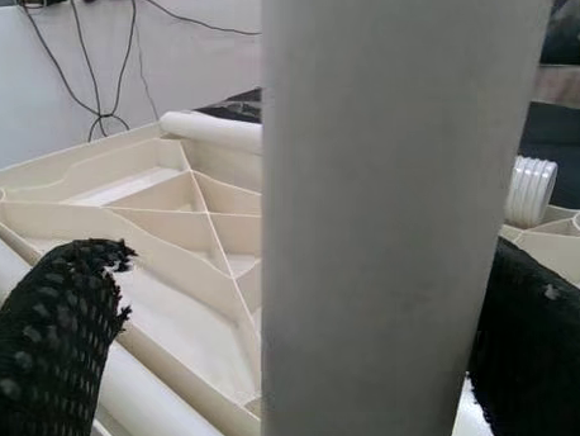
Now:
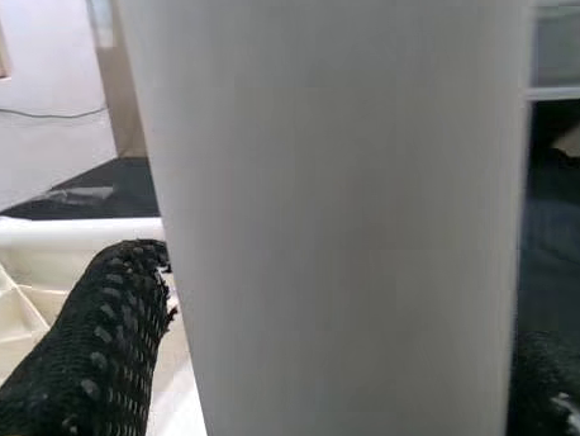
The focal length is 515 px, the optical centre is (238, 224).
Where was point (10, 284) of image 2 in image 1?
[187, 168]
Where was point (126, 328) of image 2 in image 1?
on the gripper
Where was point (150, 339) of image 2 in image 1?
on the gripper
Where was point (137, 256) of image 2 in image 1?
on the gripper
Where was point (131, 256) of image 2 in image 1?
on the gripper
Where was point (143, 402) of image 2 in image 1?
on the gripper
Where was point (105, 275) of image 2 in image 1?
on the gripper
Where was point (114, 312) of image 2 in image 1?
on the gripper
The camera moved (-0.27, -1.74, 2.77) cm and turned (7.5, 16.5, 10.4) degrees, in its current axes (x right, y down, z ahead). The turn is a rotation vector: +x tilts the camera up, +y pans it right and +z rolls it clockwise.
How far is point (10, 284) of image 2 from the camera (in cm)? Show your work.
Match in image 1: (187, 168)
Lens distortion: small
Without the rotation = (187, 168) rotated by (-7.5, -16.5, -10.4) degrees = (26, 259)
Shift in y = 259 - 284 = -25 px
Pixels from centre = 259 - 224 = 35 px
Depth = (focal length × move down - pixels from centre × move ahead) / shift = (515 × (-1.74) - 35 × 2.77) / (-25) = (-896.1 - 96.95) / (-25) = -993.05 / (-25) = 39.7 cm
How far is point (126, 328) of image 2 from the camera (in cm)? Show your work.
Match in image 1: it moves with the camera, so can't triangulate
Estimated depth ≈ 7.0 cm
